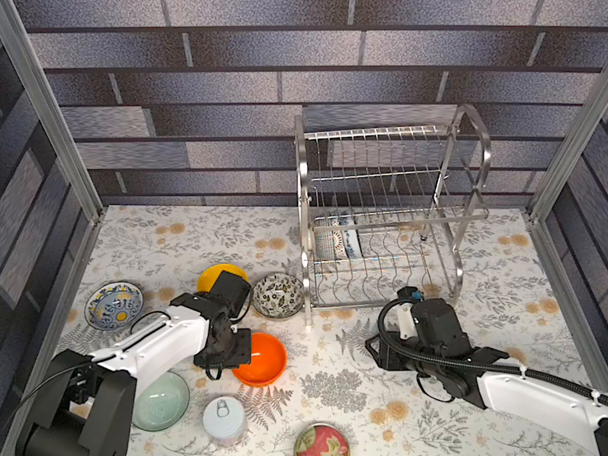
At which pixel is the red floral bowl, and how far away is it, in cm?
(322, 453), 80.8 cm
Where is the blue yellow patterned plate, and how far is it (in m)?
(114, 307), 1.027 m
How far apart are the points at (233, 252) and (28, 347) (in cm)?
48.8
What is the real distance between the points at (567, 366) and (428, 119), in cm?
61.2
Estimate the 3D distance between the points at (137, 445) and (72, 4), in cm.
83.1
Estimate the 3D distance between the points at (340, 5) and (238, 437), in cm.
82.2
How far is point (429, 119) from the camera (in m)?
1.082
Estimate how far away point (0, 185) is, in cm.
88.7
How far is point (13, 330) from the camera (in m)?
0.922
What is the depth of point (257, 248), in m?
1.159
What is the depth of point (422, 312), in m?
0.721
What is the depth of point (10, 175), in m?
0.917
